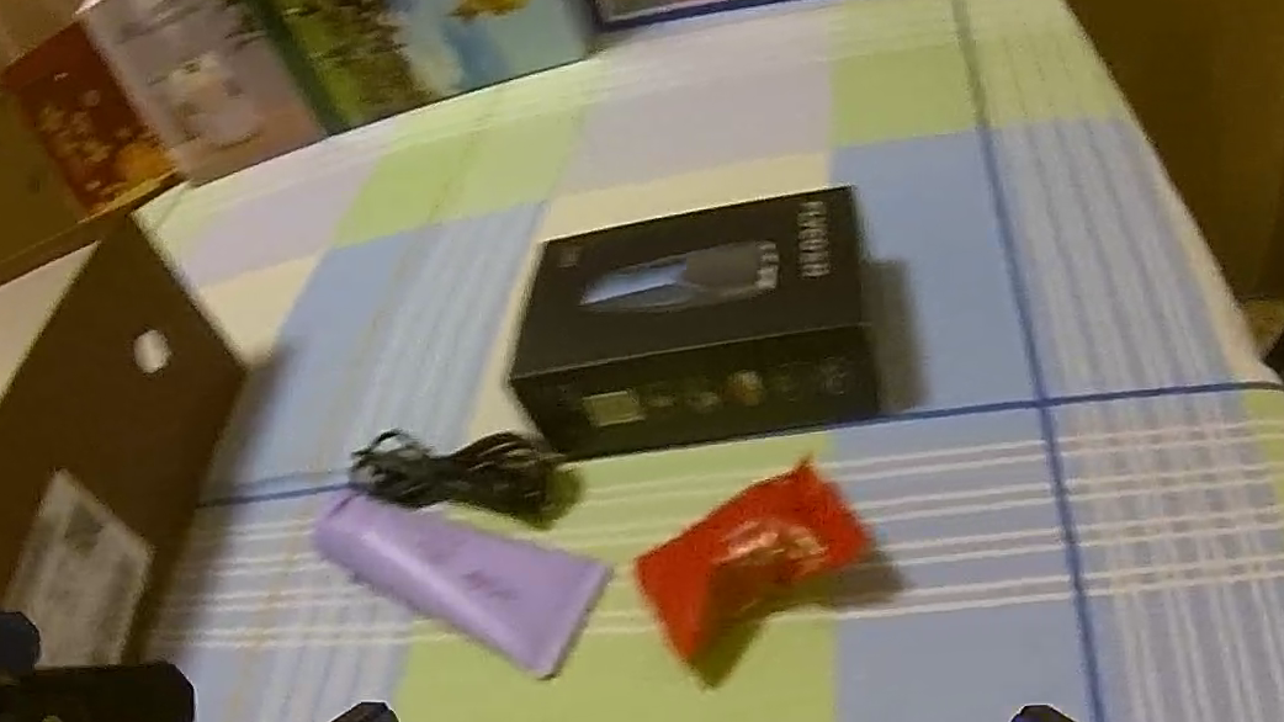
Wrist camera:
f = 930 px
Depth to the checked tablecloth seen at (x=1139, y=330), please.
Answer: 31.3 centimetres
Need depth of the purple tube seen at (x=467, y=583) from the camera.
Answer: 30.2 centimetres
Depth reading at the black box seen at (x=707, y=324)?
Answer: 30.4 centimetres
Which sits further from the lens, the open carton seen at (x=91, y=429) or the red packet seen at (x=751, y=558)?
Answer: the open carton
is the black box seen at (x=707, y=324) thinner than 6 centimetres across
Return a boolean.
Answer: false
